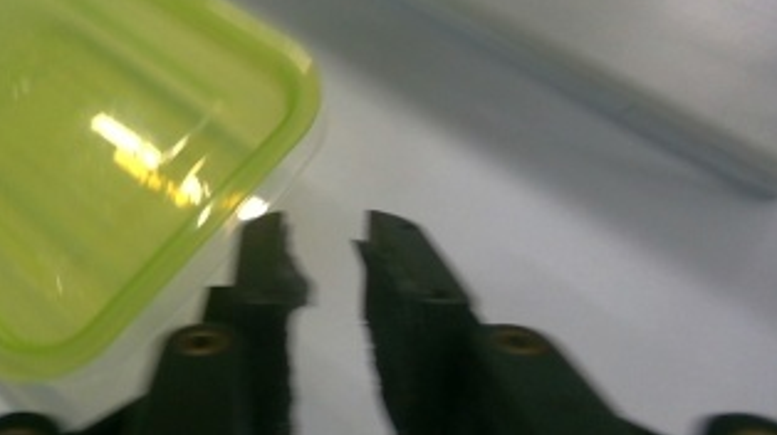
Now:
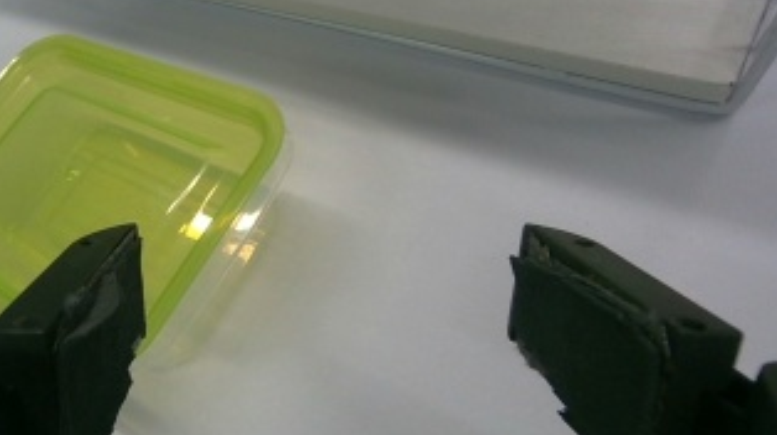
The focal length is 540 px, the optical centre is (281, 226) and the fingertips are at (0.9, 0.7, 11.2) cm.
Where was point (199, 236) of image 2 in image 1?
[190, 212]
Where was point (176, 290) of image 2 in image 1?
[157, 276]
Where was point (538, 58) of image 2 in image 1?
[606, 80]
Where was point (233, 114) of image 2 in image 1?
[255, 67]
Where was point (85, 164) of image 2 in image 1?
[33, 69]
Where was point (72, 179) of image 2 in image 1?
[16, 87]
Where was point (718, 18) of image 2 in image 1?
out of view
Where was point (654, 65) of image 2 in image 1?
[730, 124]
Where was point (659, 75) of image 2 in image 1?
[733, 137]
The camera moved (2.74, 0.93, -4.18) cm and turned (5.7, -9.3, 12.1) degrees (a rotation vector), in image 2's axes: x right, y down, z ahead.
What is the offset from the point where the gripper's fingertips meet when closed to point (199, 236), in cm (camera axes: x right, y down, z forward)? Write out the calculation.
In image 1: (190, 212)
Lens distortion: small
With the camera's turn undone = (190, 212) rotated by (-5.7, 9.3, -12.1) degrees = (282, 275)
Disparity in x = 282 - 199 = 83 px
Pixels from centre = 282 - 281 = 1 px
Depth = (focal length × move right - pixels from centre × move ahead) / disparity = (540 × 2.74 - 1 × (-4.18)) / 83 = (1479.6 - (-4.18)) / 83 = 1483.78 / 83 = 17.9 cm
Right of the camera = (x - centre x) × depth / focal length = (199 - 281) × 17.9 / 540 = -2.7 cm
Down from the camera = (y - centre y) × depth / focal length = (236 - 226) × 17.9 / 540 = 0.3 cm
Offset = (right, down, depth) - fingertips = (-2.7, 0.3, 17.9) - (0.9, 0.7, 11.2) = (-3.6, -0.4, 6.7) cm
Between the fingers? no
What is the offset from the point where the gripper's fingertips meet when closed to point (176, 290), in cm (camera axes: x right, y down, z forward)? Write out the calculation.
In image 1: (157, 276)
Lens distortion: small
With the camera's turn undone = (157, 276) rotated by (-5.7, 9.3, -12.1) degrees = (264, 345)
Disparity in x = 264 - 176 = 88 px
Pixels from centre = 264 - 281 = -17 px
Depth = (focal length × move right - pixels from centre × move ahead) / disparity = (540 × 2.74 - (-17) × (-4.18)) / 88 = (1479.6 - 71.06) / 88 = 1408.54 / 88 = 16.0 cm
Right of the camera = (x - centre x) × depth / focal length = (176 - 281) × 16.0 / 540 = -3.1 cm
Down from the camera = (y - centre y) × depth / focal length = (290 - 226) × 16.0 / 540 = 1.9 cm
Offset = (right, down, depth) - fingertips = (-3.1, 1.9, 16.0) - (0.9, 0.7, 11.2) = (-4.0, 1.2, 4.8) cm
Between the fingers? no
